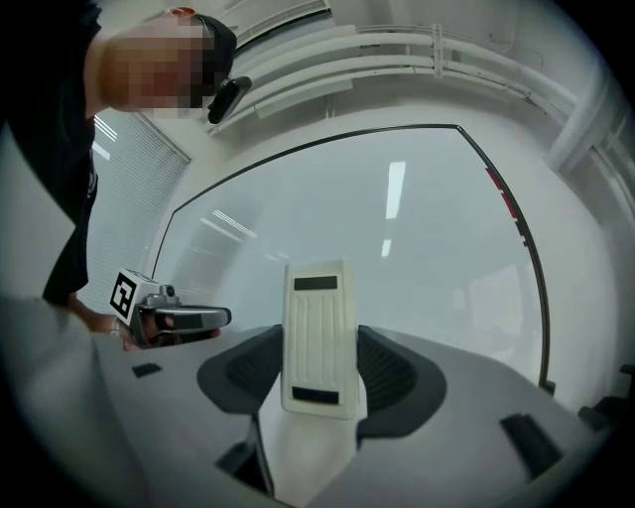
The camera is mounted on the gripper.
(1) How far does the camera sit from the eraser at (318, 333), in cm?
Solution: 9
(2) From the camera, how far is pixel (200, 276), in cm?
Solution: 33
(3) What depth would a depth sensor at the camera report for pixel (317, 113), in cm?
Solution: 107
